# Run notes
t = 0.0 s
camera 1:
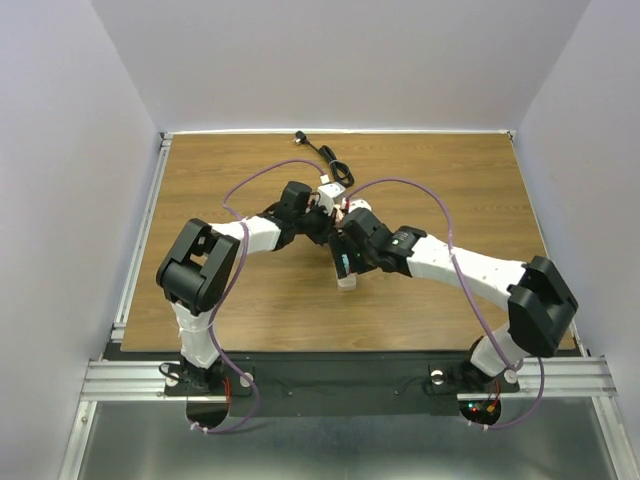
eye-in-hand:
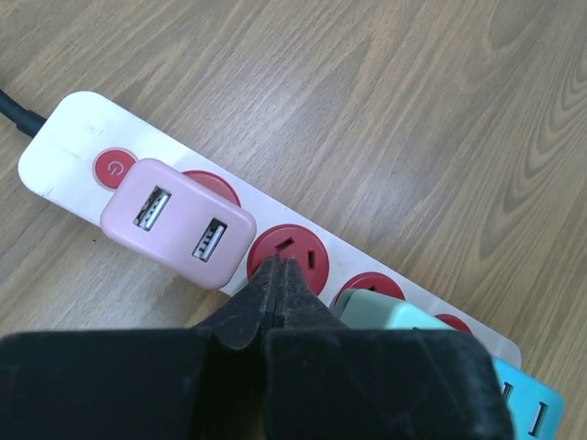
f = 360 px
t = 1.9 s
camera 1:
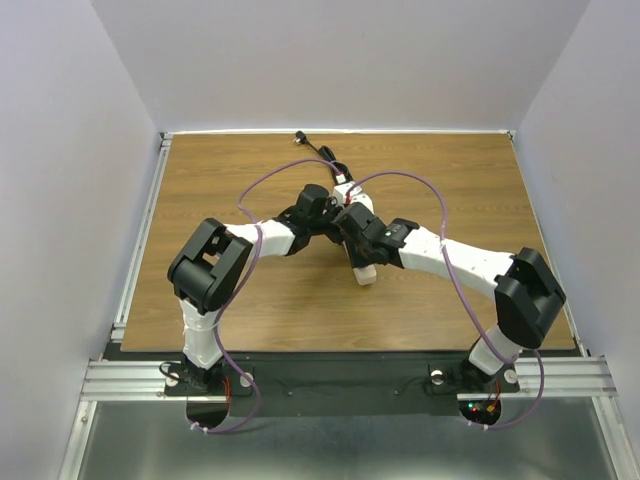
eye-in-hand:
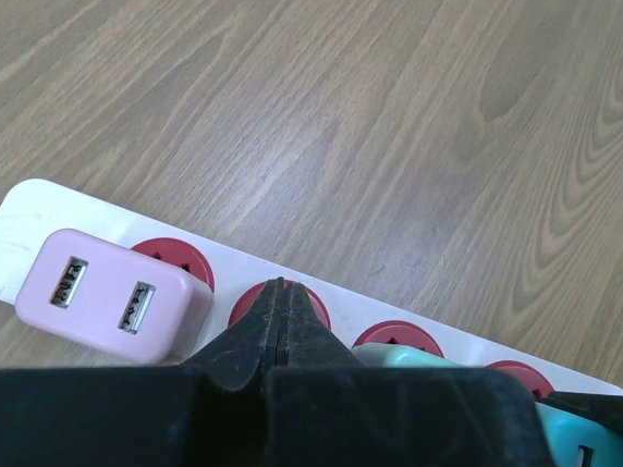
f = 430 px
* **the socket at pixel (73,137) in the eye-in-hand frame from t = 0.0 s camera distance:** 14 centimetres
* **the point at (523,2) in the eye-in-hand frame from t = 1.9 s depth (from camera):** 27 centimetres
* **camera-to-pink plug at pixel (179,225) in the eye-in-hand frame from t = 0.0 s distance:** 10 centimetres
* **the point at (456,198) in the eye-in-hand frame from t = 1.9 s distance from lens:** 23 centimetres
